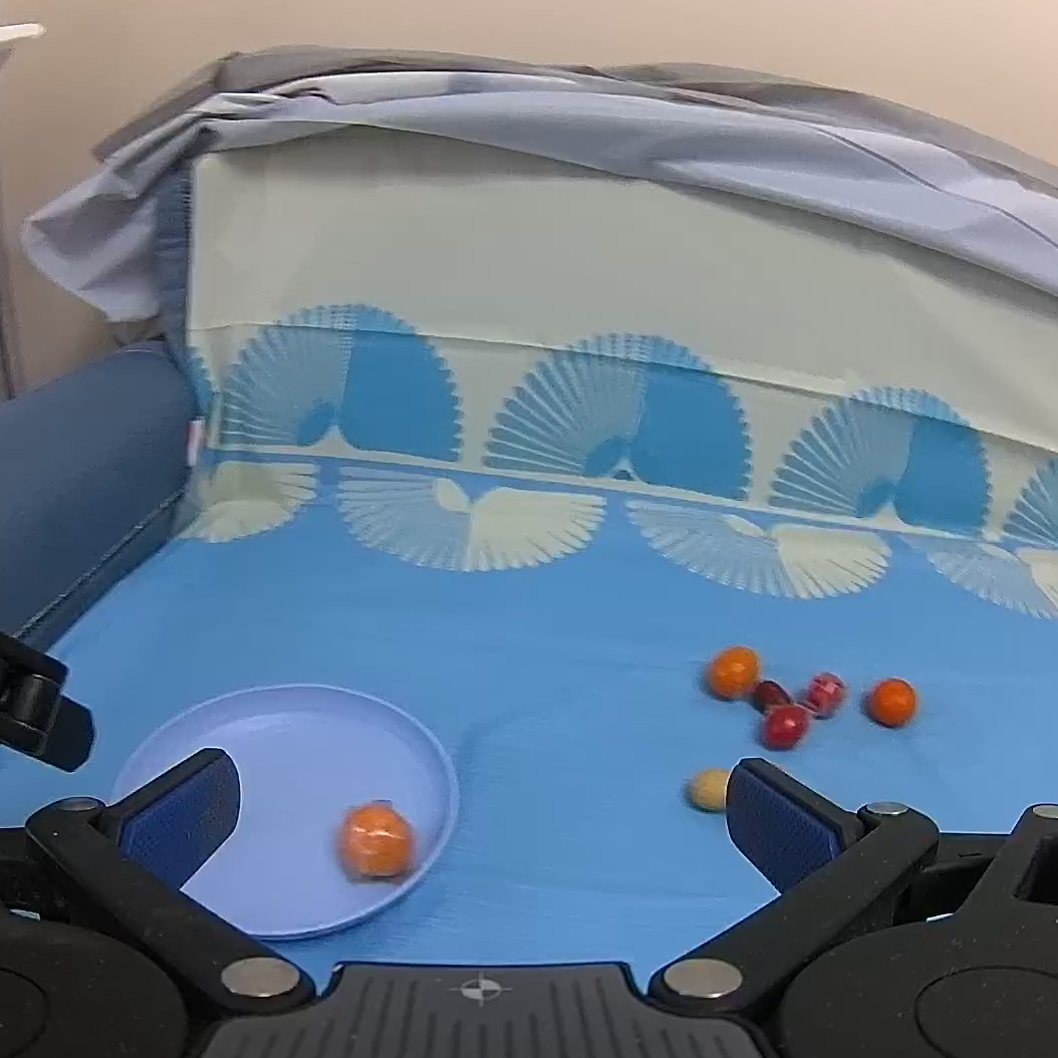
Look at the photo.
Question: Which sideways nudge to the plastic-wrapped orange at pixel (375, 837) is the risky one with the orange fruit at pixel (732, 674) nearby, left or right from the camera's view? Answer in JSON.
Answer: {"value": "right"}

Question: Which side of the image, right or left, is farther from the orange fruit at pixel (732, 674)? Answer in JSON.
Answer: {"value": "left"}

